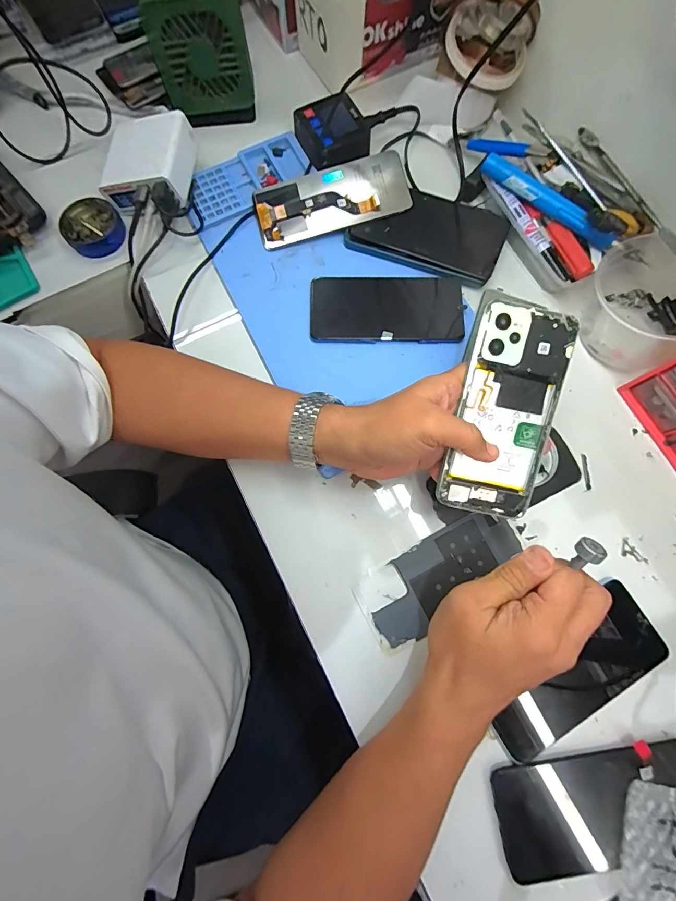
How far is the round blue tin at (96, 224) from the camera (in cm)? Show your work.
Opposite edges: (58, 228), (126, 228)
Real size across the line of sight: about 7.4 cm
Size in the image = 126 - 58 = 68 px
Focal length: about 380 px
Depth = focal length * real size / size in the image = 380 * 7.4 / 68 = 41.4 cm
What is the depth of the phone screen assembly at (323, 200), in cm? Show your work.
Opposite edges: (258, 223), (406, 178)
Real size across the line of sight: about 16.6 cm
Size in the image = sqrt((406 - 258)^2 + (223 - 178)^2) = 155 px
Depth = focal length * real size / size in the image = 380 * 16.6 / 155 = 40.7 cm
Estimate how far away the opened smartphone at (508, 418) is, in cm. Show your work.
Opposite edges: (532, 302), (473, 511)
Real size across the line of sight: about 17.1 cm
Size in the image = sqrt((532 - 473)^2 + (511 - 302)^2) = 217 px
Depth = focal length * real size / size in the image = 380 * 17.1 / 217 = 29.9 cm
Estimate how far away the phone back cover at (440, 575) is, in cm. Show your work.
Opposite edges: (367, 621), (514, 532)
Real size across the line of sight: about 15.8 cm
Size in the image = sqrt((514 - 367)^2 + (621 - 532)^2) = 172 px
Depth = focal length * real size / size in the image = 380 * 15.8 / 172 = 34.9 cm
